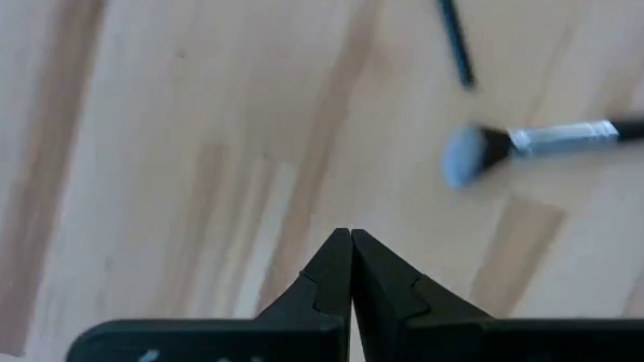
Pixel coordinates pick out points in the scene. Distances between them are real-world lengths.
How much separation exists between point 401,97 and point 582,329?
118 mm

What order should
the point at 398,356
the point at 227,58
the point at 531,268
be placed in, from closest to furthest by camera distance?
the point at 398,356 → the point at 227,58 → the point at 531,268

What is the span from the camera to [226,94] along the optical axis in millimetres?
135

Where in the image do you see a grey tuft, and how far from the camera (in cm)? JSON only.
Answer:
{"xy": [471, 156], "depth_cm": 13.7}

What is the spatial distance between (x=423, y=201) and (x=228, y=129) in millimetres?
86

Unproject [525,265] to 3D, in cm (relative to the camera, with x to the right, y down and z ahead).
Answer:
(9.5, 3.9, 16.1)

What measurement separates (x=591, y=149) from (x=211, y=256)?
0.173m

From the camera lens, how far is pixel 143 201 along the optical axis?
0.138 m

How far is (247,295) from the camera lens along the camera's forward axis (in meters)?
0.149

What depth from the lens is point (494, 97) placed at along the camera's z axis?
0.147 m

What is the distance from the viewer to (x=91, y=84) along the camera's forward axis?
0.130m

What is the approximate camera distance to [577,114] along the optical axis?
0.152m

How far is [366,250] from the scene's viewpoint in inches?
3.46

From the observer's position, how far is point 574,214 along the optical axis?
0.159 meters

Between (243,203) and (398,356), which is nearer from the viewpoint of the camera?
(398,356)

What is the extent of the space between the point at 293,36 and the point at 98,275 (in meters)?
0.123

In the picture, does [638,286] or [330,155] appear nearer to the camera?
[330,155]

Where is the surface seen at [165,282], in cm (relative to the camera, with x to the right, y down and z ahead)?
(-6.5, 4.2, 14.4)
